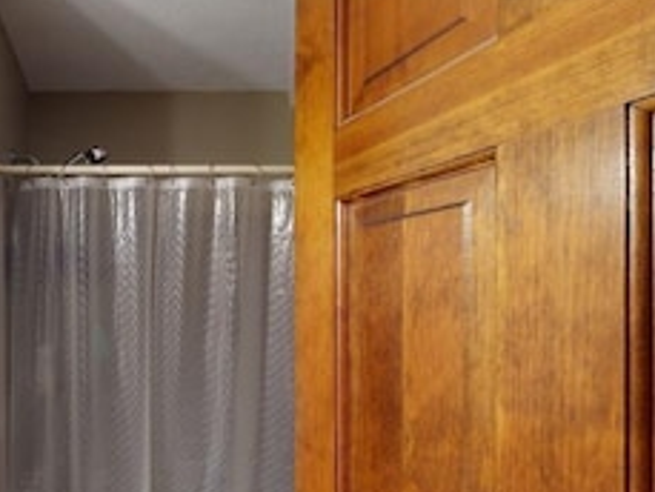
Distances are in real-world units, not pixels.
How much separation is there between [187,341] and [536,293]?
162 cm

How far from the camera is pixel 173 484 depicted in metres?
2.02

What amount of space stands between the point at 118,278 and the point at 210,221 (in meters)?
0.36

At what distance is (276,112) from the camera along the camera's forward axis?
9.41 ft

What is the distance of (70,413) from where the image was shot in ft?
6.19

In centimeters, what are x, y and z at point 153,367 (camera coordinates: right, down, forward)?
(-59, 41, 200)

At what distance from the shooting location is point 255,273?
7.03ft

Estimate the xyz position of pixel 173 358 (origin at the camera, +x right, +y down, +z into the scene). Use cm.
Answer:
(-53, 38, 203)

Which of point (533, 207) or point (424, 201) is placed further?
point (424, 201)

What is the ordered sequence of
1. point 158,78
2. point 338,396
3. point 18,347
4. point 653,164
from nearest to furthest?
point 653,164, point 338,396, point 18,347, point 158,78

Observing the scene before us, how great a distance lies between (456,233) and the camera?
2.28 ft

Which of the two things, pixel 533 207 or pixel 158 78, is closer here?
pixel 533 207

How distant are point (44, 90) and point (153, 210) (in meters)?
0.98

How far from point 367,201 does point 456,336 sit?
218 mm

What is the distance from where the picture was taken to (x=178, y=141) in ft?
8.95

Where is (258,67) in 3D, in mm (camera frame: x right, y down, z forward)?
(-314, -702, 2556)

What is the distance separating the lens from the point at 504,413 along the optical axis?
615 mm

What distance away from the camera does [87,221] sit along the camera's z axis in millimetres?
1930

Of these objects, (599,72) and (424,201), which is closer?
(599,72)

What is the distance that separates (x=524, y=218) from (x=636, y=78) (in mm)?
127

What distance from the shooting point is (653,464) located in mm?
524

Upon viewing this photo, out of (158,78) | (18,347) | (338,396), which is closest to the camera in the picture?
(338,396)

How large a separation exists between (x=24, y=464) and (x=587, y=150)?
6.27ft
